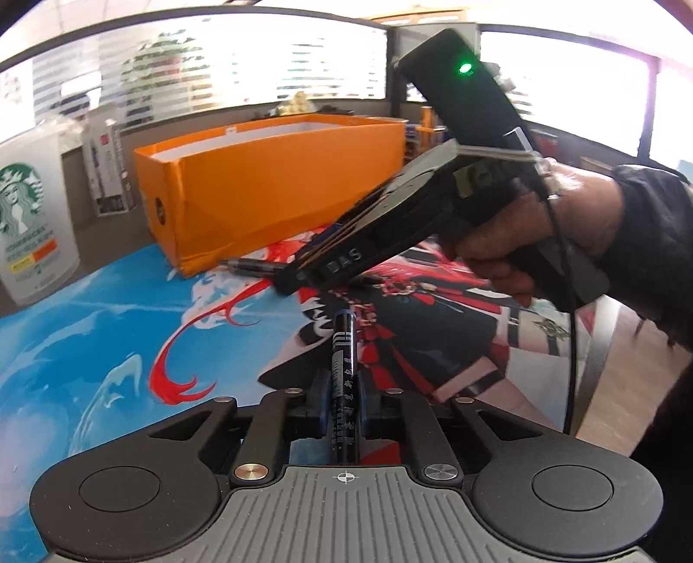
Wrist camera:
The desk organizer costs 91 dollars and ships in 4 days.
(1) In terms of depth, which comes first from the camera: the point at (x=471, y=224) or the point at (x=270, y=231)?
Solution: The point at (x=471, y=224).
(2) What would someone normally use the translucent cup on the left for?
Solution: It is normally used for holding a drink.
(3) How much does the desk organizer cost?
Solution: The desk organizer costs 91 dollars.
(4) From this vantage point, how far off is the orange box @ (x=269, y=182)?
Solution: 10.4 inches.
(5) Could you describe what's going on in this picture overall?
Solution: A person's hand holds a black handheld device with a glowing green light over a table with a blue, red and black printed surface. An orange box, a translucent cup and some pens are on the table, with bright windows behind. At the bottom, a dark gripper faces a pen standing upright.
(6) Please report the distance between the lens and the white carton @ (x=106, y=169).
Solution: 14.6 inches.
(7) Farther one, the printed mat @ (x=87, y=329) or the black marker @ (x=343, y=347)?
Solution: The printed mat.
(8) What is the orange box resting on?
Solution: The orange box is resting on the table, partly on its colorful printed covering.
